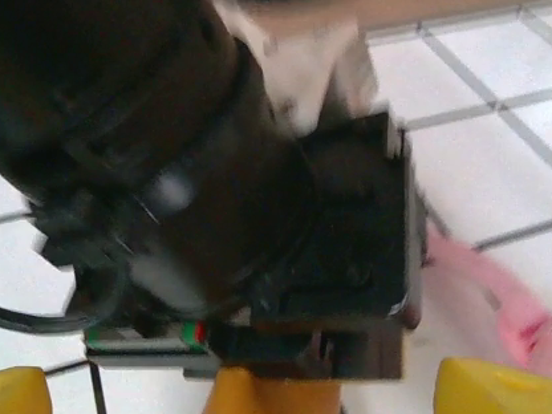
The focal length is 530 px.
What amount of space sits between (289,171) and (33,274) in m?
0.20

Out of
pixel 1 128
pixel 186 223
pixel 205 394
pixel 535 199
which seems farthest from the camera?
pixel 535 199

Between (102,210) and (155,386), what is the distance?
0.16 m

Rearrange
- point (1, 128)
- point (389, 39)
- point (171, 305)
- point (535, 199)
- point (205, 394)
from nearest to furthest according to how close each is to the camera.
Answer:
point (1, 128)
point (171, 305)
point (205, 394)
point (535, 199)
point (389, 39)

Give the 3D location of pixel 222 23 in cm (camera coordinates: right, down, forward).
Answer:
(-1.0, -3.5, 9.8)

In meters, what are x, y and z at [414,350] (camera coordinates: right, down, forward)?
(0.065, 0.068, 0.257)

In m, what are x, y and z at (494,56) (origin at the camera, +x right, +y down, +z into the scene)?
(0.171, -0.119, 0.425)

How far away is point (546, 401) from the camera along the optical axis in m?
0.08

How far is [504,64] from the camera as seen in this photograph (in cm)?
41.9

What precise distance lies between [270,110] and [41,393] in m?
0.07

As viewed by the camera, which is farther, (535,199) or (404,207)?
(535,199)

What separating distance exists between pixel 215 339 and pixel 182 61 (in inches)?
2.77

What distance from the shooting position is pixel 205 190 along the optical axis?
0.10 m

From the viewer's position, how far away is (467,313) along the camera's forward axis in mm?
273

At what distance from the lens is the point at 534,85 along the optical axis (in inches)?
15.89

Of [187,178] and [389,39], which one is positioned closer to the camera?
[187,178]

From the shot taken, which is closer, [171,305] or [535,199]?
[171,305]

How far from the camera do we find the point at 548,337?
23.4 centimetres

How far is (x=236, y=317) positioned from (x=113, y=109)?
62mm

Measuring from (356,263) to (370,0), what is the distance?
1.361ft

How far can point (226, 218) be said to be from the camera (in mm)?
105

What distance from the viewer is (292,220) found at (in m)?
0.12

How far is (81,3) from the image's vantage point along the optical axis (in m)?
0.07
